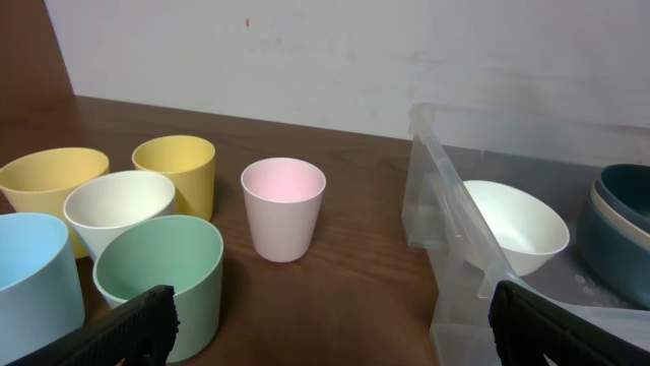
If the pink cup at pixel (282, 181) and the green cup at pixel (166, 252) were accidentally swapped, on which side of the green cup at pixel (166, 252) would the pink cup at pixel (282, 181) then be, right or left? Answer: Left
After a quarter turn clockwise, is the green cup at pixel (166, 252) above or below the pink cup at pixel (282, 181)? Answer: Above
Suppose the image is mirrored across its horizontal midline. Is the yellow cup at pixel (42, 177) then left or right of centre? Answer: Left
